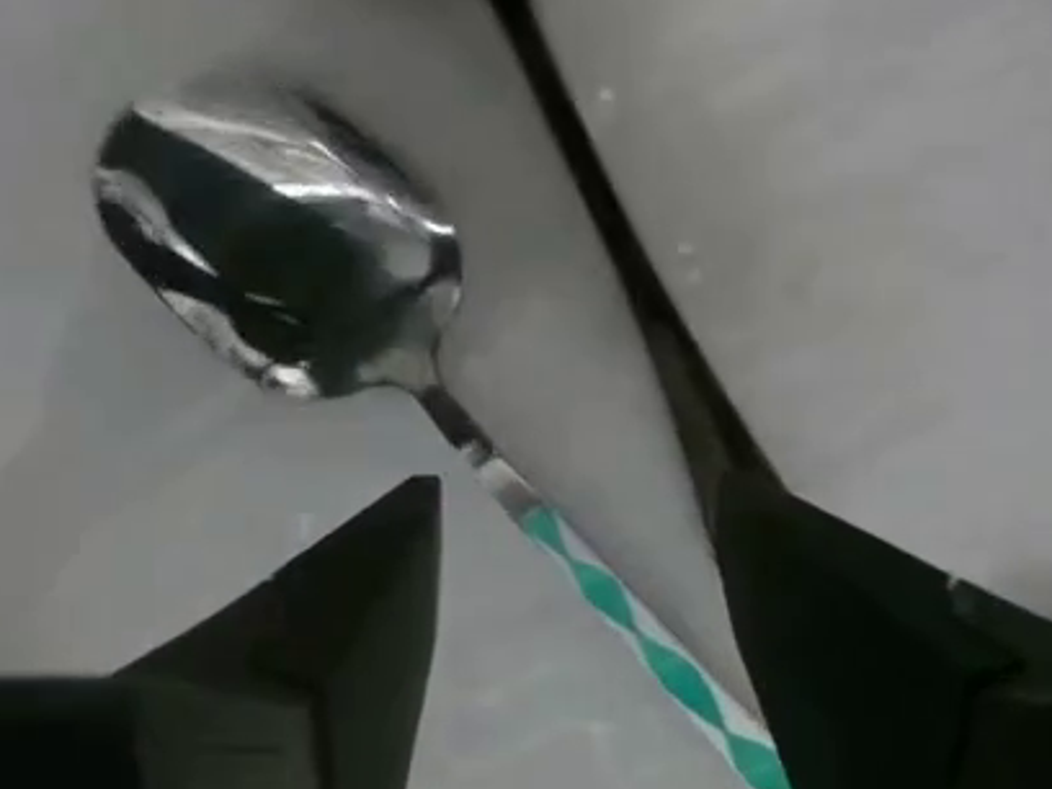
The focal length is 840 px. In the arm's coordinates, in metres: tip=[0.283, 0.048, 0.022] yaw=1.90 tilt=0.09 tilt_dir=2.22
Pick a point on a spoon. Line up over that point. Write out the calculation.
Spoon: pixel (272, 225)
Where the gripper would land: (553, 423)
Gap right in the picture ~ -0.039 m
Gap up in the picture ~ 0.034 m
Picture right, in the arm's axes = (cos(yaw), sin(yaw)) = (cos(1.90), sin(1.90)) = (-0.323, 0.946)
Picture up, in the arm's axes = (-sin(yaw), cos(yaw)) = (-0.946, -0.323)
Move = gap right * picture right + gap up * picture up = -0.039 * (-0.323, 0.946) + 0.034 * (-0.946, -0.323) = (-0.020, -0.048) m
Target = tip + move = (0.283, 0.048) + (-0.020, -0.048) = (0.263, 0.000) m
Distance to move = sqrt((-0.020)**2 + (-0.048)**2) = 0.052 m
Already lined up (within 0.02 m)? 0.052 >= 0.02, so no
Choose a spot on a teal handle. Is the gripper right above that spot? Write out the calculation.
Teal handle: pixel (725, 720)
Where the gripper would land: (553, 423)
Gap right in the picture ~ 0.034 m
Gap up in the picture ~ -0.061 m
Picture right, in the arm's axes = (cos(yaw), sin(yaw)) = (cos(1.90), sin(1.90)) = (-0.323, 0.946)
Picture up, in the arm's axes = (-sin(yaw), cos(yaw)) = (-0.946, -0.323)
Move = gap right * picture right + gap up * picture up = 0.034 * (-0.323, 0.946) + (-0.061) * (-0.946, -0.323) = (0.047, 0.052) m
Target = tip + move = (0.283, 0.048) + (0.047, 0.052) = (0.330, 0.100) m
Distance to move = sqrt(0.047**2 + 0.052**2) = 0.070 m
Lined up (within 0.02 m)? 0.070 >= 0.02, so no
